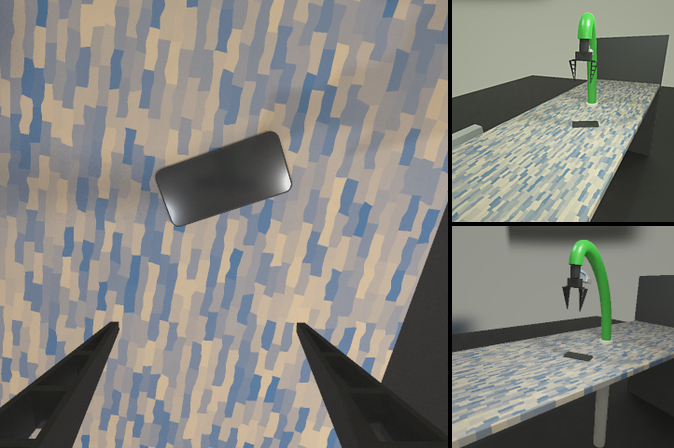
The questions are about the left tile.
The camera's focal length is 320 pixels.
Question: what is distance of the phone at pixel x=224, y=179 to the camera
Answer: 372 millimetres

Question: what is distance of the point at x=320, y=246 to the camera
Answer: 398 millimetres

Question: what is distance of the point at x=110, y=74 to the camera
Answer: 353 millimetres

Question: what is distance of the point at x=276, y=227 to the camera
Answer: 393 millimetres

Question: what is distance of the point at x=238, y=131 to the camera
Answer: 367 millimetres

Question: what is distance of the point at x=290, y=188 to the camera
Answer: 375 millimetres

